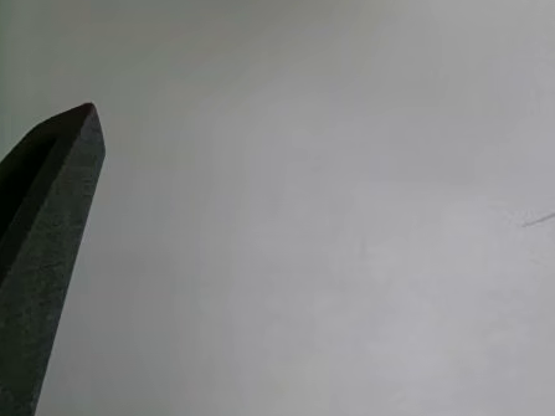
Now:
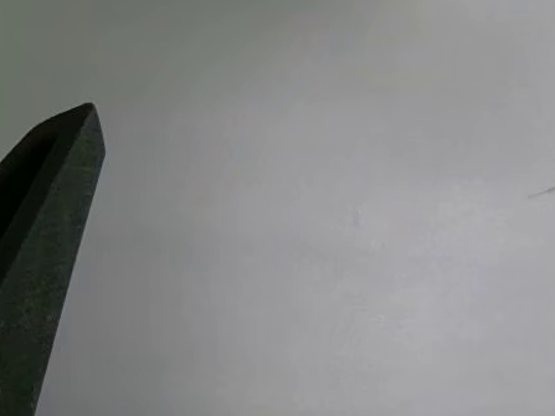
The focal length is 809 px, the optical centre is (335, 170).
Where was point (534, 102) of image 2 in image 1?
[529, 125]
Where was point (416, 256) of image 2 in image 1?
[416, 272]
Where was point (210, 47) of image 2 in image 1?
[220, 70]
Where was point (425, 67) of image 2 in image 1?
[425, 91]
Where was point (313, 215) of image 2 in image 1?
[317, 231]
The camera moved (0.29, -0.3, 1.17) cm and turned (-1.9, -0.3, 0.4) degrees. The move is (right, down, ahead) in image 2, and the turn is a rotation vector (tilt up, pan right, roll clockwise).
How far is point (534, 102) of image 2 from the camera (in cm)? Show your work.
In image 1: (529, 125)
Lens distortion: small
With the camera's turn undone = (529, 125) rotated by (1.9, 0.3, -0.4) degrees = (534, 97)
Disparity in y = 97 - 102 = -5 px, too small to triangulate
Estimated depth: about 27.0 cm
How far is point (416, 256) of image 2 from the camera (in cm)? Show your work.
In image 1: (416, 272)
Lens distortion: small
With the camera's turn undone = (416, 272) rotated by (1.9, 0.3, -0.4) degrees = (421, 244)
Disparity in y = 244 - 256 = -12 px
Pixels from centre = 244 - 170 = 74 px
Depth = (focal length * move down - pixels from centre * move ahead) / disparity = (809 * (-0.3) - 74 * 1.17) / (-12) = (-242.7 - 86.58) / (-12) = -329.28 / (-12) = 27.4 cm
